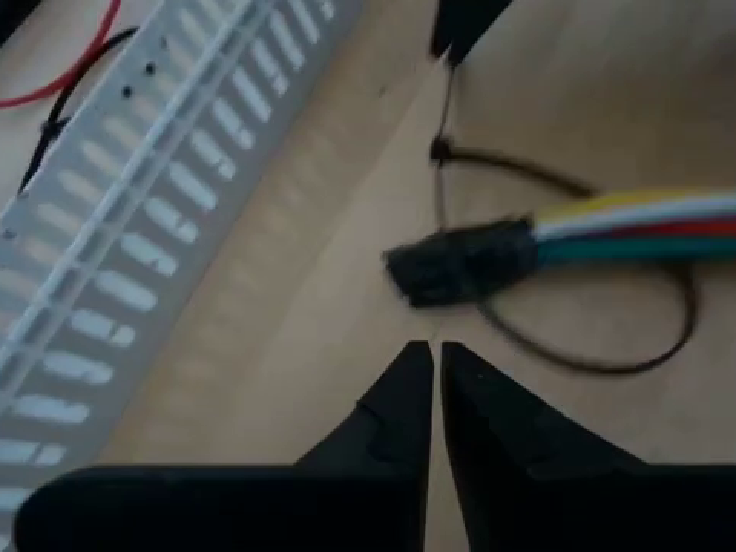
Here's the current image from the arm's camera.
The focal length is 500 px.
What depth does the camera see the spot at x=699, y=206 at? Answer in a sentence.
Along the camera's viewing axis, the spot at x=699, y=206 is 0.119 m out.
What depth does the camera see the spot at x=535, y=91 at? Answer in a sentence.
Along the camera's viewing axis, the spot at x=535, y=91 is 0.175 m out.
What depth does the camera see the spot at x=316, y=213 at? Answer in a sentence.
Along the camera's viewing axis, the spot at x=316, y=213 is 0.187 m out.
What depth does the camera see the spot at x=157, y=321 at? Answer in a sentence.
Along the camera's viewing axis, the spot at x=157, y=321 is 0.181 m out.
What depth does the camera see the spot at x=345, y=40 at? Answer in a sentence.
Along the camera's viewing axis, the spot at x=345, y=40 is 0.228 m out.
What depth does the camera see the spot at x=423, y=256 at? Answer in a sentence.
Along the camera's viewing axis, the spot at x=423, y=256 is 0.148 m out.
